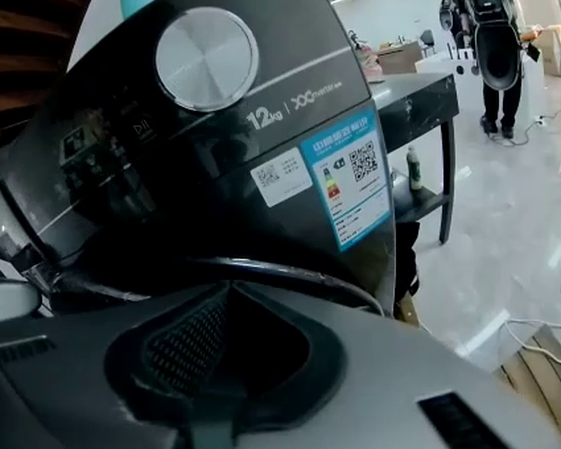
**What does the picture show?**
A dark washing machine with a silver dial and stickers is seen close up and tilted, with part of a grey device in the foreground and a room behind.

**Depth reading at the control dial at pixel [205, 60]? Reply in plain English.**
I'd estimate 0.083 meters.

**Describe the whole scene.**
A dark appliance with a round silver dial, a "12kg" marking and a blue-and-white energy label fills much of the view at a tilt. A grey device with a dark opening is in the foreground. Behind them are a dark table with a bottle on its lower shelf, a shiny pale floor with white cables, and a dark figure or machine standing at the upper right.

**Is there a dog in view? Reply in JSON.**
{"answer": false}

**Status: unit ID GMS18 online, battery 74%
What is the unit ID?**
The unit ID is GMS18.

